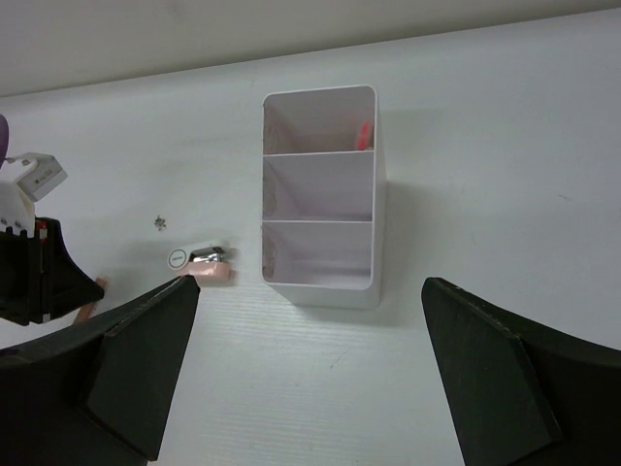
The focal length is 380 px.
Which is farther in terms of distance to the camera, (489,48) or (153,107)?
(153,107)

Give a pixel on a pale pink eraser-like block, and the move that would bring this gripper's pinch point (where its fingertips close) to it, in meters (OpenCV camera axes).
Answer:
[206, 267], offset (-0.104, 0.016, 0.246)

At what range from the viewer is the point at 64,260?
1.202ft

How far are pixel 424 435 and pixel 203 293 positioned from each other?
25.1 centimetres

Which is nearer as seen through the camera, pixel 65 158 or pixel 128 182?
pixel 128 182

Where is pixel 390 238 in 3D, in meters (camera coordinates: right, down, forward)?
(0.083, 0.007, 0.380)

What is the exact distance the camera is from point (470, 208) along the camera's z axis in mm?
371

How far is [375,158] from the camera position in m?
0.293

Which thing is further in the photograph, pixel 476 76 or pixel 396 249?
pixel 476 76

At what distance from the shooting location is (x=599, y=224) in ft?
1.093

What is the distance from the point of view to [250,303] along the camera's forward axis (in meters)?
0.390

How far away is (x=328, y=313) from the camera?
365 mm

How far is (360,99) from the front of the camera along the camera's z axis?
1.004ft

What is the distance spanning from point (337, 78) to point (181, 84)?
0.784 feet

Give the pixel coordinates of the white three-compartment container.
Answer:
(380, 194)

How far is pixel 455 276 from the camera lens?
1.141ft

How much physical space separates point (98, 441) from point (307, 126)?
11.87 inches

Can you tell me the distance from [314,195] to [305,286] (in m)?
0.099

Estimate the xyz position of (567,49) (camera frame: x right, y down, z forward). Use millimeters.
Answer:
(287, -201, 417)
